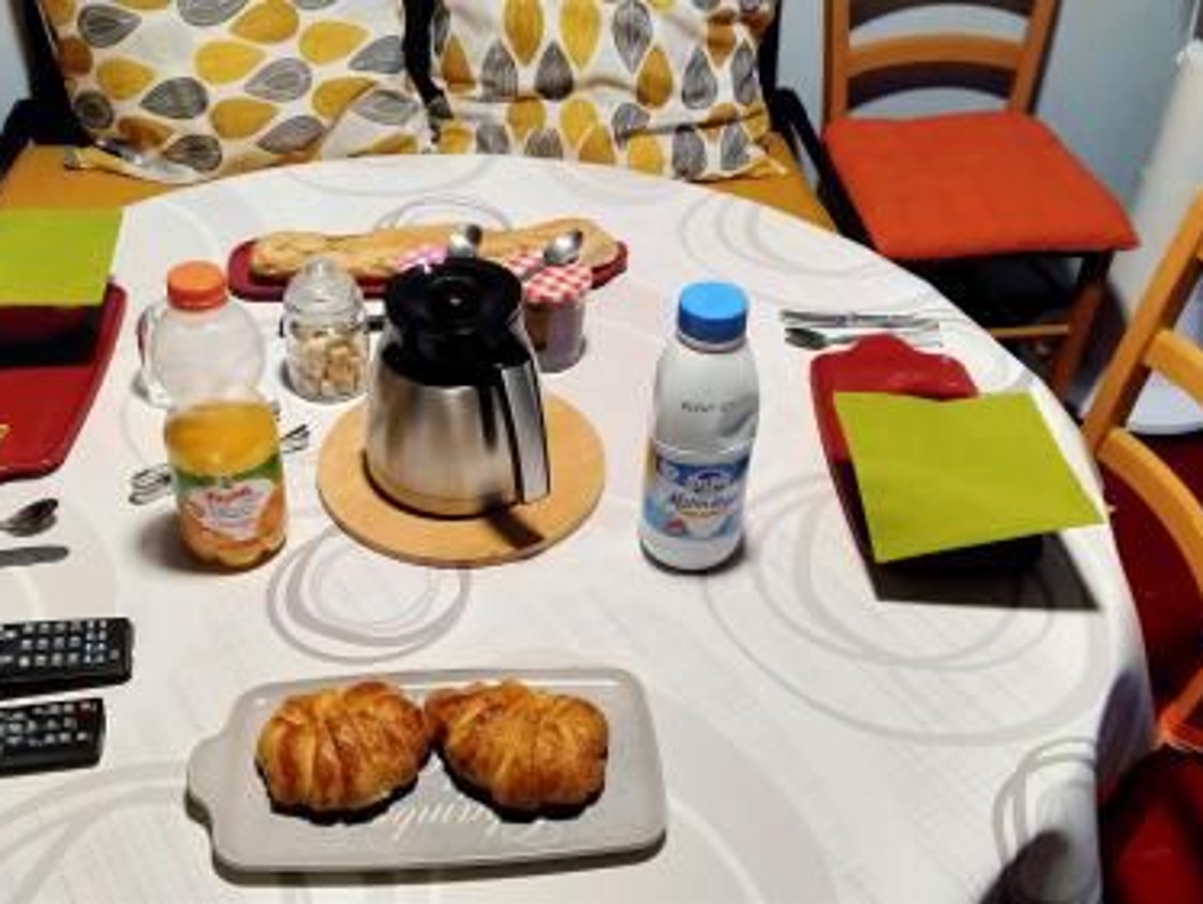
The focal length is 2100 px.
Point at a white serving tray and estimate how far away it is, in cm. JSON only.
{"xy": [432, 796], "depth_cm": 156.1}
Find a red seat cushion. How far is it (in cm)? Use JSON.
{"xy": [973, 188], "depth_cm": 270.9}
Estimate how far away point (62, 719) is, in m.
1.595
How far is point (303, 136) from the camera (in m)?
2.615
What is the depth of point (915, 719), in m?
1.633
